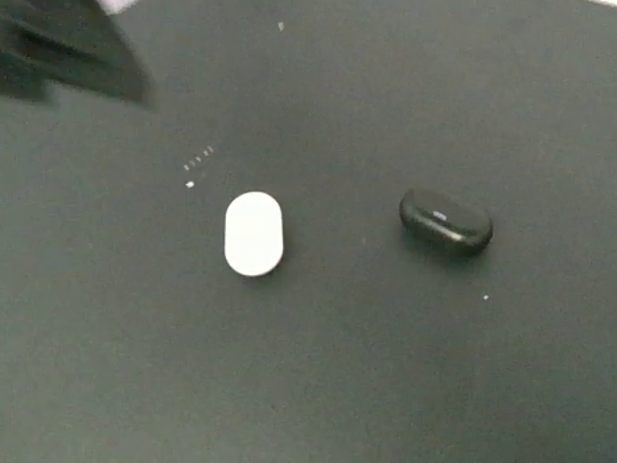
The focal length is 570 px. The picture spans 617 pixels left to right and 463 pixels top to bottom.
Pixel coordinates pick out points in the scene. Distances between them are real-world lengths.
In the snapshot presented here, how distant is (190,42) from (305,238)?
29.9 centimetres

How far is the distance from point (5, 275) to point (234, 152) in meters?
0.199

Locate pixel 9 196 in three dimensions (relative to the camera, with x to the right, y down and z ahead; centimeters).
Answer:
(-25.3, -3.0, 49.0)

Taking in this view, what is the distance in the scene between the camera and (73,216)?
1.522 feet

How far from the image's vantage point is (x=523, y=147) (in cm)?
44.2

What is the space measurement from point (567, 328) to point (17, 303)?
1.228ft

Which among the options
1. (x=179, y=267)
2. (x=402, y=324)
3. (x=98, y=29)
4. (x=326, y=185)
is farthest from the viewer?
(x=326, y=185)

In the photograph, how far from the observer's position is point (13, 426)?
1.174 ft

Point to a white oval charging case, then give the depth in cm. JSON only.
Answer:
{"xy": [253, 234], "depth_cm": 40.5}

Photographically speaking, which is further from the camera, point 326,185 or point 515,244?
point 326,185

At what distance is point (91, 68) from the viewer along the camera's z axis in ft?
0.769

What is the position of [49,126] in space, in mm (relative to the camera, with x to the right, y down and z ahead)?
(-244, -99, 542)

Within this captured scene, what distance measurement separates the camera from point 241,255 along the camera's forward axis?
39.6cm

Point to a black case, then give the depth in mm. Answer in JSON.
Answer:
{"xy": [447, 221], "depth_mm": 379}

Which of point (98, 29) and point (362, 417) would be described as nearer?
point (98, 29)

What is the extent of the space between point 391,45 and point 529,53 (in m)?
0.128

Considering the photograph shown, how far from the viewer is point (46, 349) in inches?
15.32

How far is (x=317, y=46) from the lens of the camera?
56.5 centimetres

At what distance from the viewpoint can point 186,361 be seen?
1.211 ft
